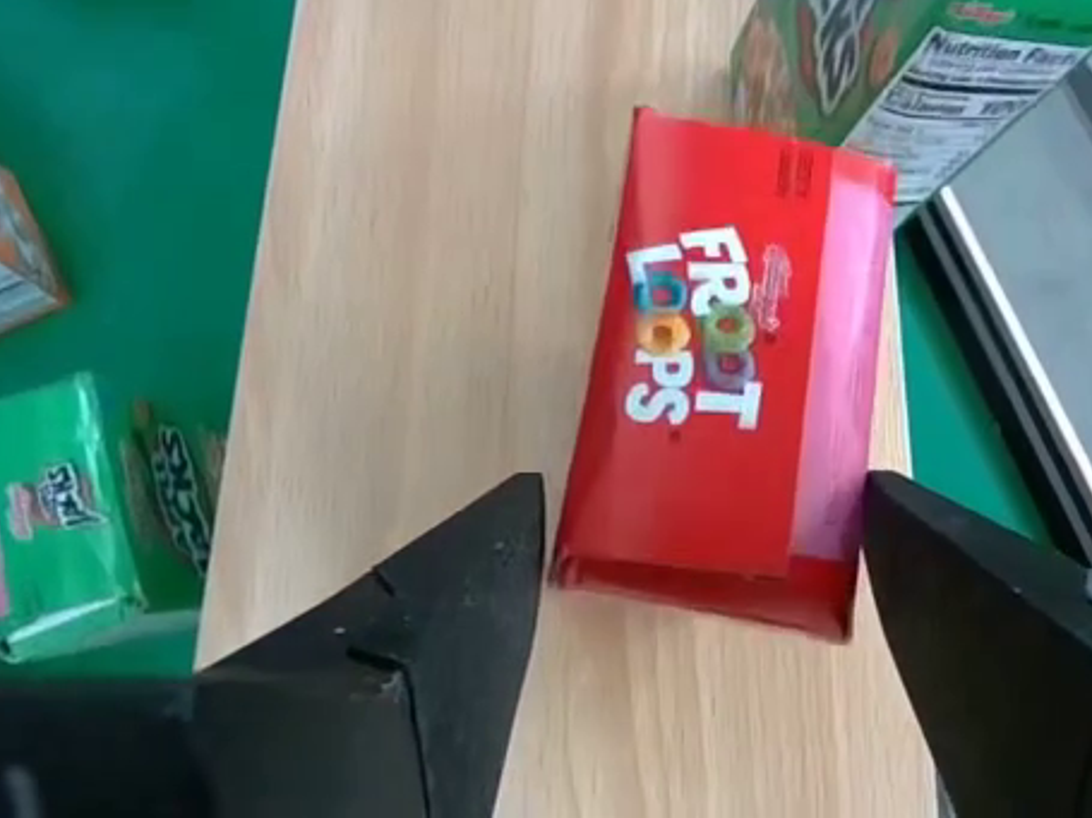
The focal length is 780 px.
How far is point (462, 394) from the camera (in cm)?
22.1
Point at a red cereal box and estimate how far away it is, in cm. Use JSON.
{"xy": [726, 425], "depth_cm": 10.7}
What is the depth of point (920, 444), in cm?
39.3
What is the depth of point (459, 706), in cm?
7.1
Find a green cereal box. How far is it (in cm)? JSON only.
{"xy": [906, 49], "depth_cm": 15.3}
